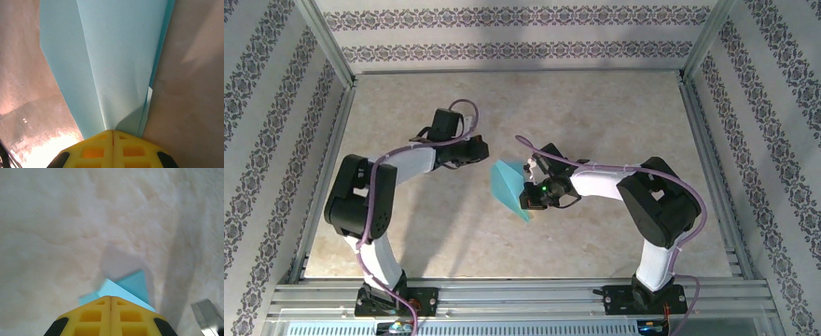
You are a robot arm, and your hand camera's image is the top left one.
> How far does the camera sit from the paper at (115, 63)? A rough figure will do.
Approximately 3 inches
> 1 inch: is the spot at pixel (180, 44) farther than that from the camera?
Yes
> Could you estimate how far the spot at pixel (145, 96) is from the camera? A rough figure will do.
Approximately 3 inches
> What's the distance from my viewpoint to the spot at pixel (69, 71)? A rough figure will do.
Approximately 4 inches
> farther from camera: the spot at pixel (106, 83) than the spot at pixel (170, 158)?
Yes
> If I'm looking through this camera, how far away is the spot at pixel (147, 145)? A rough figure will do.
Approximately 3 inches
> Checking: how far is the spot at pixel (170, 158) from the paper at (115, 63)? A rough figure will do.
Approximately 2 inches
